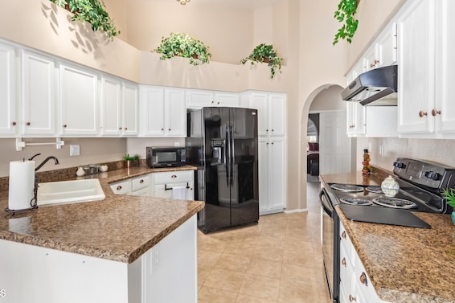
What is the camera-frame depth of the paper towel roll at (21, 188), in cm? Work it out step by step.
Opposite edges: (22, 160), (19, 210)
Physical span across the line of sight ≈ 29.2 cm
Span in pixels = √((22 - 19)² + (210 - 160)²) = 50 px
Focal length ≈ 250 px
Depth = focal length · physical span / span in pixels = 250 · 29.2 / 50 = 146.0 cm
